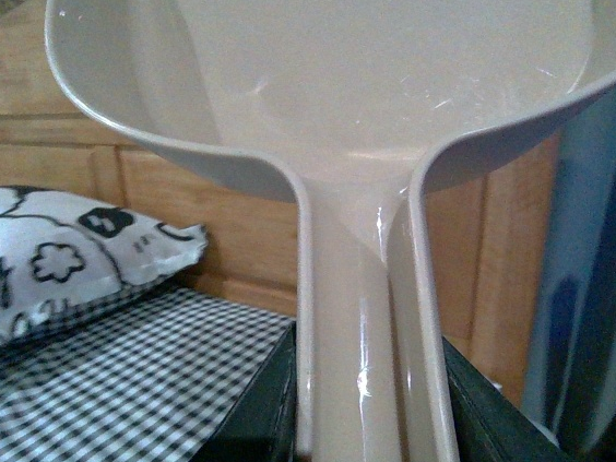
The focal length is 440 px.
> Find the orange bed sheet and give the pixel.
can't see any orange bed sheet
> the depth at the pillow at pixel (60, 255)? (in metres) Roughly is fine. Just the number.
0.58
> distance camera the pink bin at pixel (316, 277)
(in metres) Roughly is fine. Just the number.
not in view
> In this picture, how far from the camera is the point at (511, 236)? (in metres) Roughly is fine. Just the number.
0.51
